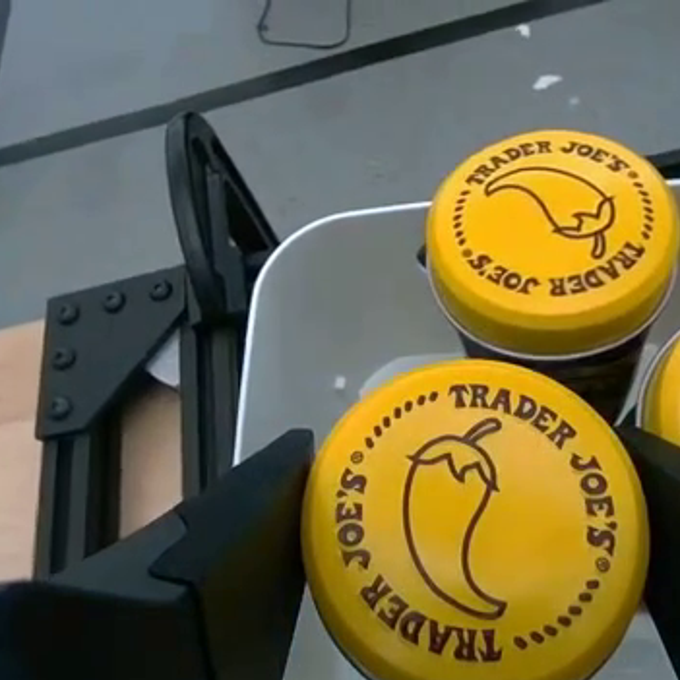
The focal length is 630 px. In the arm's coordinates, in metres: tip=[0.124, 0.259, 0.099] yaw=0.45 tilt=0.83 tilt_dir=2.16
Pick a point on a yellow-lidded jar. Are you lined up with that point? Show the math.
Yellow-lidded jar: at (473, 514)
Where the gripper would land if lowered straight down: (456, 464)
Gap right in the picture ≈ 0.004 m
Gap up in the picture ≈ -0.013 m
Picture right, in the arm's axes = (cos(yaw), sin(yaw)) = (cos(0.45), sin(0.45)) = (0.900, 0.435)
Picture up, in the arm's axes = (-sin(yaw), cos(yaw)) = (-0.435, 0.900)
Move = gap right · picture right + gap up · picture up = 0.004 · (0.900, 0.435) + (-0.013) · (-0.435, 0.900) = (0.009, -0.010) m
Goal = tip + move = (0.124, 0.259) + (0.009, -0.010) = (0.133, 0.249) m
Length of the move = √(0.009² + (-0.010)²) = 0.013 m
Lined up (within 0.02 m)? 0.013 < 0.02, so yes
